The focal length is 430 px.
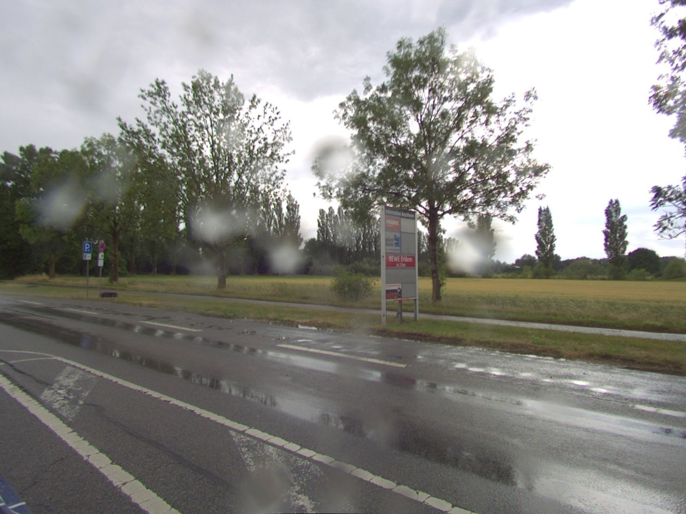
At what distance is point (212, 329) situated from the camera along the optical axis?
10967 millimetres

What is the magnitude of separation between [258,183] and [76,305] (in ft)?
40.3

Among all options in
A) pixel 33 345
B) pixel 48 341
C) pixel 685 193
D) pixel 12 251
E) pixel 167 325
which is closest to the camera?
pixel 33 345

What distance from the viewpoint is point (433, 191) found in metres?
15.5

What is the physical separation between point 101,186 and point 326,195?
22.2 m

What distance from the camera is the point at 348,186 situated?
1746cm

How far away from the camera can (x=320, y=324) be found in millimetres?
12686

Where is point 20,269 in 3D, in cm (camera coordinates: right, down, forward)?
(-3916, 144, 5000)

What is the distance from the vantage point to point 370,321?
1330 centimetres

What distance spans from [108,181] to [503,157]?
29.2 m

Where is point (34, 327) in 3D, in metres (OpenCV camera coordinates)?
(-7.85, 1.73, 10.49)

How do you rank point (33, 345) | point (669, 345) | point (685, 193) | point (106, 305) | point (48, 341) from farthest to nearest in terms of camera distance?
point (106, 305)
point (685, 193)
point (669, 345)
point (48, 341)
point (33, 345)

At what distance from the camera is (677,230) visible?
14.1 meters

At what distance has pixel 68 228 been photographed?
4218cm

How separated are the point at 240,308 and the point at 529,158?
1266 cm

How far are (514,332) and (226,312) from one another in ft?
32.9

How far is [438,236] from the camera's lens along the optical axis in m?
18.7

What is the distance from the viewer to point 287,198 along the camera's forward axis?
31481 mm

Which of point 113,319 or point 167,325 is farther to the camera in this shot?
point 113,319

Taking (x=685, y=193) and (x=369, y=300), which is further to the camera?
(x=369, y=300)

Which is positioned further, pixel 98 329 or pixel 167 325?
pixel 167 325

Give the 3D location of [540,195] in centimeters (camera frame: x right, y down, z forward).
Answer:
(756, -231, 1686)

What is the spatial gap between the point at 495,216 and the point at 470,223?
219 cm
